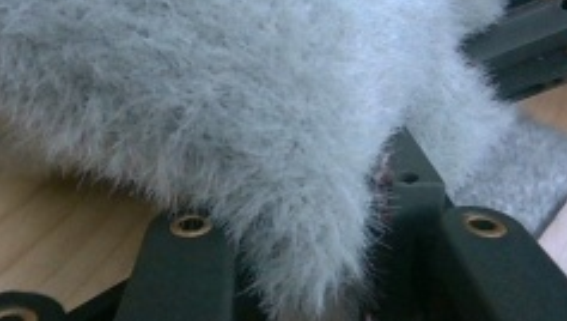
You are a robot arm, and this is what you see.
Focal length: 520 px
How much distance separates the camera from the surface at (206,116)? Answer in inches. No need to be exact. approximately 3 inches
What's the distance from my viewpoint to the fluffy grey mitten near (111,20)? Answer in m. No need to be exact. approximately 0.07 meters
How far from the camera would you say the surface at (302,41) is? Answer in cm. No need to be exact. approximately 8 centimeters
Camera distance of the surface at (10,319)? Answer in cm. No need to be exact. approximately 6 centimeters
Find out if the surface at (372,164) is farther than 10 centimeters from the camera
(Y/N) N
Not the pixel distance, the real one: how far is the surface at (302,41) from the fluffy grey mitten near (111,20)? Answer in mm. approximately 28 millimeters
